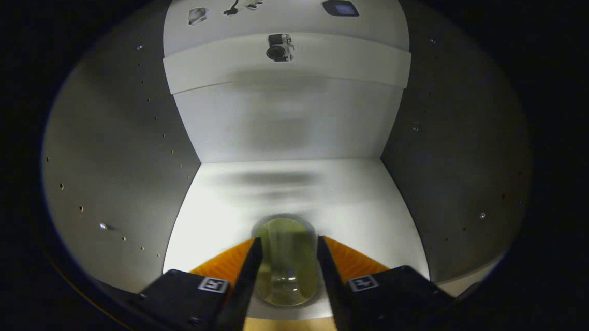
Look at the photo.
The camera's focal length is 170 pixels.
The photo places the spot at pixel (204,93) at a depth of 7 inches.
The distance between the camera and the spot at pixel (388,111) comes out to 8 inches.
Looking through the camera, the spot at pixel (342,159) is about 11 inches away.
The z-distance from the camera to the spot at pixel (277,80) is 7 inches.
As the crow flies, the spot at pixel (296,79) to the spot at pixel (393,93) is 6 inches.
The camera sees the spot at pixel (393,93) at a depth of 8 inches.
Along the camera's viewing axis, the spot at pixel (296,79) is 7 inches out.
